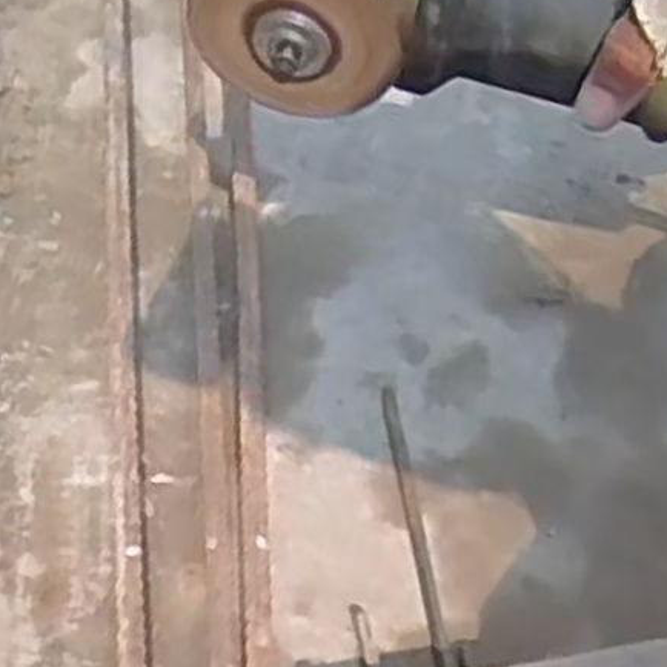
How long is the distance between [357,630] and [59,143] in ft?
1.368

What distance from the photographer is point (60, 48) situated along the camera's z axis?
2.996 ft

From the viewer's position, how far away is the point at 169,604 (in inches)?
25.34

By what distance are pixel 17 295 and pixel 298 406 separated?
19.6 cm

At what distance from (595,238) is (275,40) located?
1.302ft

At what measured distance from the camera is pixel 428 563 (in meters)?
0.655

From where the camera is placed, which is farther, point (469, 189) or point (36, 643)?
point (469, 189)

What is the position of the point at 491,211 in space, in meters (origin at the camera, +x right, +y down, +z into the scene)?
(0.108, -0.083, 0.827)

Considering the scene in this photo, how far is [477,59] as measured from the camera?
0.504 metres

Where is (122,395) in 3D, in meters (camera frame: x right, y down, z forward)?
(-0.107, 0.032, 0.627)

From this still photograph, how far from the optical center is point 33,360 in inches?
29.21

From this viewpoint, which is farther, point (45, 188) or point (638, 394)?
point (45, 188)

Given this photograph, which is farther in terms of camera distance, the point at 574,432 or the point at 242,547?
the point at 574,432

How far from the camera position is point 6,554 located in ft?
2.178

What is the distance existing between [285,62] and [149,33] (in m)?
0.480

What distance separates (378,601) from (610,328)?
240 mm

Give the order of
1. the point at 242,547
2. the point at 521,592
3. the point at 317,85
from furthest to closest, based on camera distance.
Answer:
the point at 521,592
the point at 242,547
the point at 317,85

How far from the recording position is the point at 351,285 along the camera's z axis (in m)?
0.773

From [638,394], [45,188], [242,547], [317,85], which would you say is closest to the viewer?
[317,85]

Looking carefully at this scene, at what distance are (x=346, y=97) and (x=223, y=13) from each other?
0.059 meters

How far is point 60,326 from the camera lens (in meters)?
0.760

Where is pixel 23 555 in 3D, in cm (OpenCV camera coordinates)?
(-16.6, 12.0, 66.3)

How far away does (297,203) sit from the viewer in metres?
0.835
